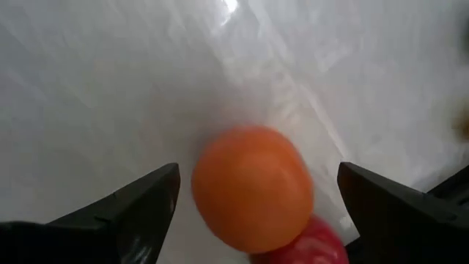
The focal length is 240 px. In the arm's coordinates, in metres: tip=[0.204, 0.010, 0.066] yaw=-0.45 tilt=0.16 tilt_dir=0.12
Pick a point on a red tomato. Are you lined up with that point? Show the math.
Red tomato: pixel (311, 246)
Spot straight below the gripper: (248, 153)
Error right in the image ~ 0.054 m
Error up in the image ~ -0.084 m
Image right, in the arm's axes = (cos(yaw), sin(yaw)) = (cos(-0.45), sin(-0.45)) = (0.900, -0.435)
Image up, in the arm's axes = (-sin(yaw), cos(yaw)) = (0.435, 0.900)
Move = error right * image right + error up * image up = 0.054 * (0.900, -0.435) + (-0.084) * (0.435, 0.900) = (0.012, -0.099) m
New position = tip + move = (0.204, 0.010) + (0.012, -0.099) = (0.216, -0.089) m
Length of the move = sqrt(0.012**2 + (-0.099)**2) = 0.100 m
Lined up (within 0.02 m)? 0.100 >= 0.02, so no
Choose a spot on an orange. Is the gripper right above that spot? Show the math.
Orange: pixel (252, 188)
Spot straight below the gripper: (248, 153)
Error right in the image ~ 0.002 m
Error up in the image ~ -0.018 m
Image right, in the arm's axes = (cos(yaw), sin(yaw)) = (cos(-0.45), sin(-0.45)) = (0.900, -0.435)
Image up, in the arm's axes = (-sin(yaw), cos(yaw)) = (0.435, 0.900)
Move = error right * image right + error up * image up = 0.002 * (0.900, -0.435) + (-0.018) * (0.435, 0.900) = (-0.006, -0.017) m
New position = tip + move = (0.204, 0.010) + (-0.006, -0.017) = (0.198, -0.007) m
Length of the move = sqrt((-0.006)**2 + (-0.017)**2) = 0.018 m
Lined up (within 0.02 m)? 0.018 < 0.02, so yes
